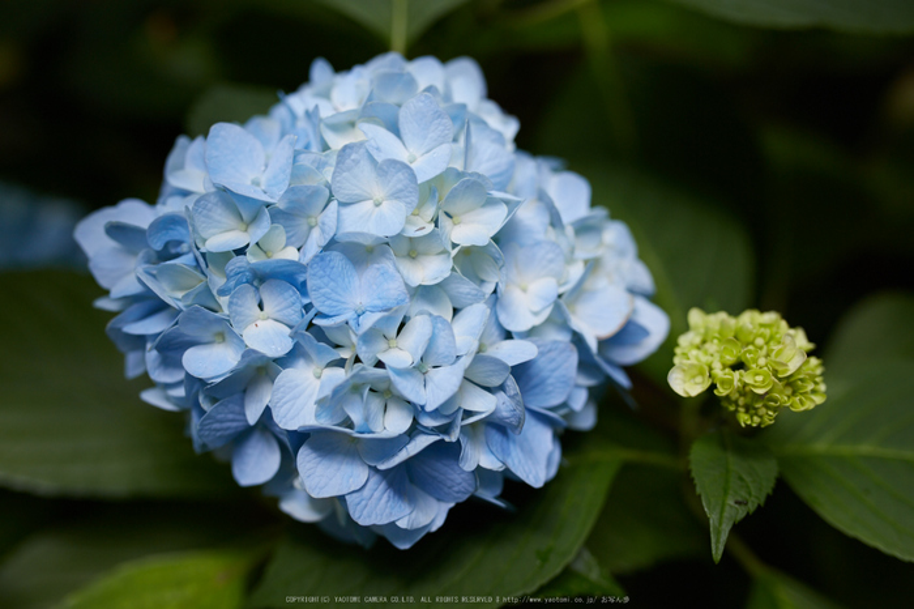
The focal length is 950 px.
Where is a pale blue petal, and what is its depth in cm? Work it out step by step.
Position in the image: (524, 448)
Edge pixels: (490, 425), (549, 472)
Span in the image = sqrt((549 - 490)**2 + (472 - 425)**2) = 75 px
True span ~ 1.9 cm
Distance = focal length * true span / span in the image = 950 * 1.9 / 75 = 24.1 cm
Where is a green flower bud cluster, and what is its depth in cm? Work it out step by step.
Position in the image: (748, 365)
Edge pixels: (677, 346), (824, 384)
Span in the image = sqrt((824 - 677)**2 + (384 - 346)**2) = 152 px
True span ~ 3.9 cm
Distance = focal length * true span / span in the image = 950 * 3.9 / 152 = 24.4 cm
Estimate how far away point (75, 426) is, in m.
0.329
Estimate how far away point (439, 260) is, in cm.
23.6
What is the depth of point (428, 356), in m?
0.229
